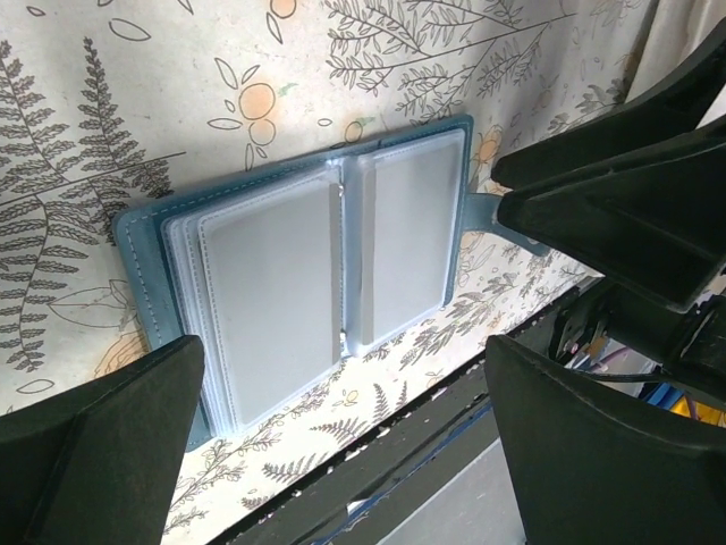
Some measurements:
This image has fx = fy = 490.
- viewer distance to the spot at x=44, y=219: 12.7 centimetres.
- the spot at x=555, y=187 observed depth: 19.3 centimetres.
- estimated depth of the spot at x=138, y=435: 10.1 centimetres.
- depth to the spot at x=111, y=348: 15.5 centimetres.
